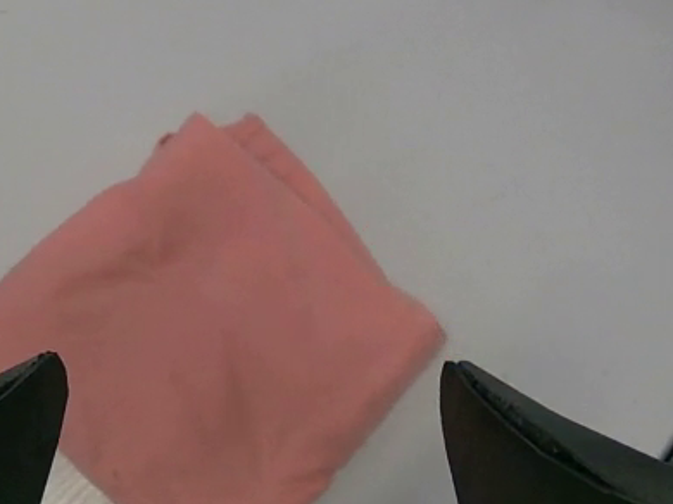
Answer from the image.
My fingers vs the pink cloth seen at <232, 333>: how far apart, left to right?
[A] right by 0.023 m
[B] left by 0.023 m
B
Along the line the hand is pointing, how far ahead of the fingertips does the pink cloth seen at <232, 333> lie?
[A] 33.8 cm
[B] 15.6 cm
B
